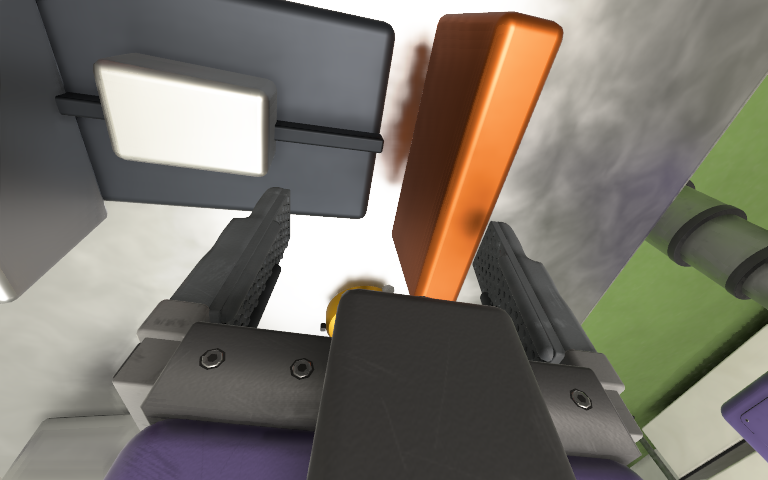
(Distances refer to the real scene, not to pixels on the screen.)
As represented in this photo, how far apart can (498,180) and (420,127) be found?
75mm

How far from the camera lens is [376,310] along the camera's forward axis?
5.2 centimetres

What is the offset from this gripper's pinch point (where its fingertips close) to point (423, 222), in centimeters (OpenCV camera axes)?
(2.2, -0.5, 3.4)

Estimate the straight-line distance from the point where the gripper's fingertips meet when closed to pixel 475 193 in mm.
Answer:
47

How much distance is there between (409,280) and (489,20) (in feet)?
0.475

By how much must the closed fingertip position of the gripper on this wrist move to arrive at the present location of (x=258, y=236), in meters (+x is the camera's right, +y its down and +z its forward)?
(-0.047, 0.004, -0.044)

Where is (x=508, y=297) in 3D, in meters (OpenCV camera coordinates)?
(0.048, 0.022, 0.124)

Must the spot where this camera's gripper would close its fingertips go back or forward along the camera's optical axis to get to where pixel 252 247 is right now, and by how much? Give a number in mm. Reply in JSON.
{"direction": "back", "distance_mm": 49}

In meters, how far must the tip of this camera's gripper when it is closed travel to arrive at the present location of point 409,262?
0.062

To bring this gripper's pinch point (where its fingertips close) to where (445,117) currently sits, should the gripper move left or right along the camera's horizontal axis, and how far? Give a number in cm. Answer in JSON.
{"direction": "right", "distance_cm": 3.0}

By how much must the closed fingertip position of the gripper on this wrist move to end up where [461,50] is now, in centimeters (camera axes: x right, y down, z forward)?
(3.5, -8.6, -0.5)

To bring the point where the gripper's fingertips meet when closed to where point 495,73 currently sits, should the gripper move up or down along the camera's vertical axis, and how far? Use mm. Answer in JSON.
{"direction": "up", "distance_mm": 62}

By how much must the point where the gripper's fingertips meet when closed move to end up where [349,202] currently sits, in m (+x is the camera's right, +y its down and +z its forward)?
(-0.029, -0.024, 0.095)

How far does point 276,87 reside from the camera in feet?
0.657

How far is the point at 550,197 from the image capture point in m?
0.335

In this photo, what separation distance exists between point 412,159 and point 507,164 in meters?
0.081

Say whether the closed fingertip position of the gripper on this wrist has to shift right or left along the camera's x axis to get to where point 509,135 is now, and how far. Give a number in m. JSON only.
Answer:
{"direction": "right", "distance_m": 0.055}

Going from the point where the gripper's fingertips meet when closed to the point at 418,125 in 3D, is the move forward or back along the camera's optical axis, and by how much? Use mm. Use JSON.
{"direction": "forward", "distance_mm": 55}

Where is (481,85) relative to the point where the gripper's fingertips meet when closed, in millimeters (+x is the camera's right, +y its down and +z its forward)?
(39, -60, -24)

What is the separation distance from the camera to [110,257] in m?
0.299
